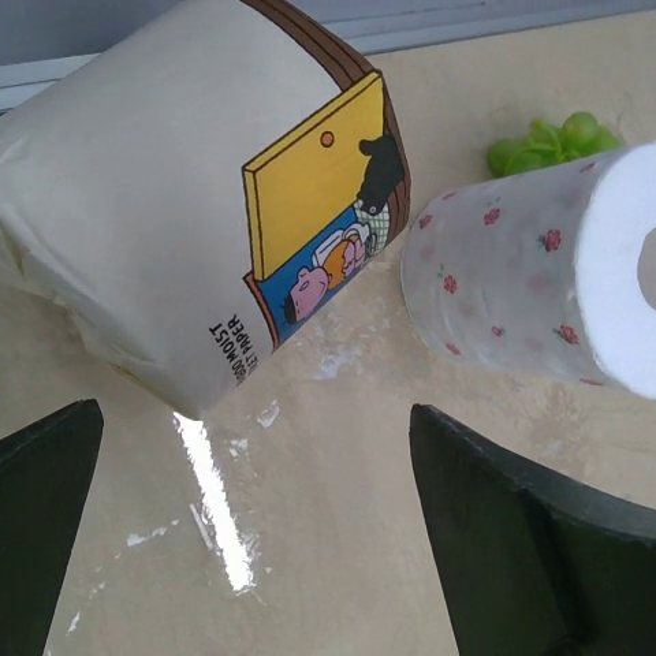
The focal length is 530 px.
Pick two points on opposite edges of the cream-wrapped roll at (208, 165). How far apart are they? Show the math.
Actual size ≈ 11.4 cm
Opposite edges: (59, 304), (343, 42)
Size in the image = √((343 − 59)² + (304 − 42)²) = 386 px
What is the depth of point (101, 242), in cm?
13.8
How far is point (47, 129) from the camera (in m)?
0.140
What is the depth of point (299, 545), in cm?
28.8
